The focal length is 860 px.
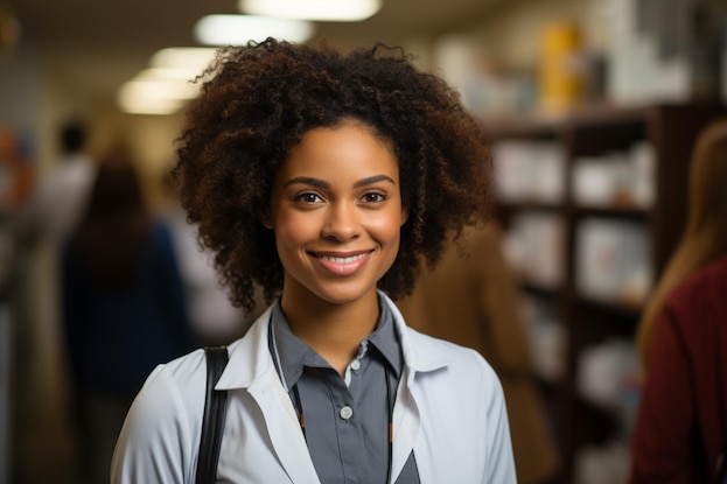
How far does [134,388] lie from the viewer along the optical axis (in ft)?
9.76

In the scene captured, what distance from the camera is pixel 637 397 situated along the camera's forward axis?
10.4 ft

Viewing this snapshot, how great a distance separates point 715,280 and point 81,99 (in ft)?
44.6

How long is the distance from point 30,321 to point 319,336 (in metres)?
5.48

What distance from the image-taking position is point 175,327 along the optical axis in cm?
309

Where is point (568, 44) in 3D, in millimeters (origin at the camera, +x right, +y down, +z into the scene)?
(986, -946, 4128)

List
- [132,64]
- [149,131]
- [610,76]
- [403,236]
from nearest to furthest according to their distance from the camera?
[403,236] → [610,76] → [132,64] → [149,131]

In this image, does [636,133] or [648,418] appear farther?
[636,133]

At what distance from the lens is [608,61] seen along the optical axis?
3673 millimetres

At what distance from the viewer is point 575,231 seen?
3.80 metres

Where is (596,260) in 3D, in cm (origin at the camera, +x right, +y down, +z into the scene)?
(96, 8, 355)

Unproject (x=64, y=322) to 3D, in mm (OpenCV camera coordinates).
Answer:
(-1069, 288, 3081)

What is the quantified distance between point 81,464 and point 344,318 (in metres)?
3.69

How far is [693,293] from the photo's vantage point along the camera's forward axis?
5.59ft

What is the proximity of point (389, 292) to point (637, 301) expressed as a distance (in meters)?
2.23

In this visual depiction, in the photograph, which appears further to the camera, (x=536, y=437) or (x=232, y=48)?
(x=536, y=437)

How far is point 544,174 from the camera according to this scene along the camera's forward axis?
4140 mm

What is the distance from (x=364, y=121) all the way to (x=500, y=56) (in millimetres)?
5330

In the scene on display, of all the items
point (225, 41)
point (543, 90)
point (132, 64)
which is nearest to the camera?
point (543, 90)

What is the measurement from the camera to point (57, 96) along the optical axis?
10143mm

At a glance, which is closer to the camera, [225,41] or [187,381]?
[187,381]

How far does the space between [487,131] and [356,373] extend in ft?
12.4

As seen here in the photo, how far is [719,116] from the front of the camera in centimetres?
301
